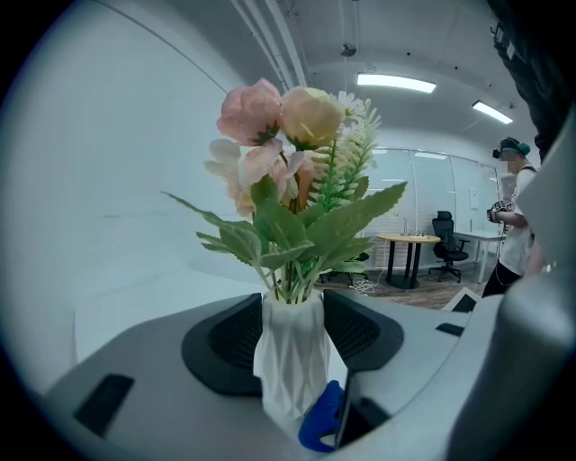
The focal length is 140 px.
How much distance lies between the spot at (402, 250) and the spot at (392, 221), point to point (cm)? -> 55.1 cm.
Tell me the distance from the camera to the spot at (392, 221). I need it in cm. -> 215.2 cm.
How far away from the viewer does the spot at (402, 250) sit (cm)? -> 198.0 cm.
Are the camera and the spot at (319, 225) more than 8.3 cm apart? (Y/N) -> N.
